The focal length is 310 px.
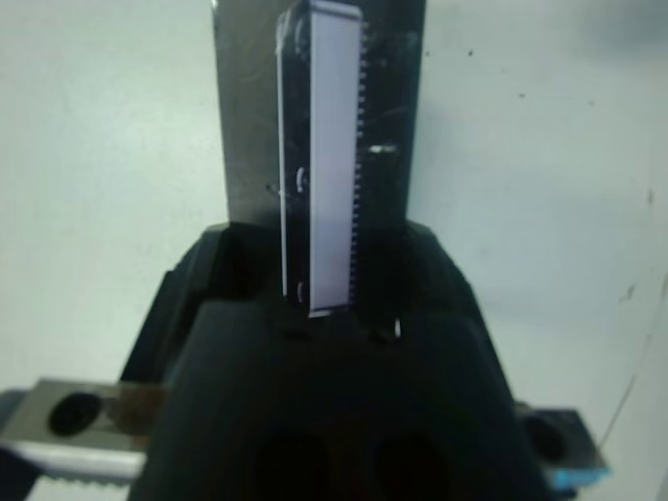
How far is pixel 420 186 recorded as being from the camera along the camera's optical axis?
152 millimetres

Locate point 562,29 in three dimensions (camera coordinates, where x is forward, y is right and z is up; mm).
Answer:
(146, 121, 109)

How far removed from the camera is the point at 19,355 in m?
0.157

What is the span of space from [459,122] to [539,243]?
7.2 cm

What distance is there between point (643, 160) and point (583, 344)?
0.324ft

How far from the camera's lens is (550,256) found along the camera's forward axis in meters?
0.154

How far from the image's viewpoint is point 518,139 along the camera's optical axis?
0.494 ft

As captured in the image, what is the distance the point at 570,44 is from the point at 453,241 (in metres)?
0.112

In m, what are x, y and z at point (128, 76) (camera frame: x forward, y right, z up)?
(0.147, -0.090, 0.084)

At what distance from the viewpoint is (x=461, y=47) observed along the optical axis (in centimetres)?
14.8

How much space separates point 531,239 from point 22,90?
0.863 feet

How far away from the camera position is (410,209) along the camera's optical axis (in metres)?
0.152

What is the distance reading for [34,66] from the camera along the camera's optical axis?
14.6 centimetres

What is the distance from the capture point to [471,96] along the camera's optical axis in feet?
0.490

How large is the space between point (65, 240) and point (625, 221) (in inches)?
11.10

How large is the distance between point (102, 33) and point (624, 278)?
0.942 feet

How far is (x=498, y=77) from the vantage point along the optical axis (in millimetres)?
149

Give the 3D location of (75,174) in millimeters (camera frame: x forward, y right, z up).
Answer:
(150, -118, 38)
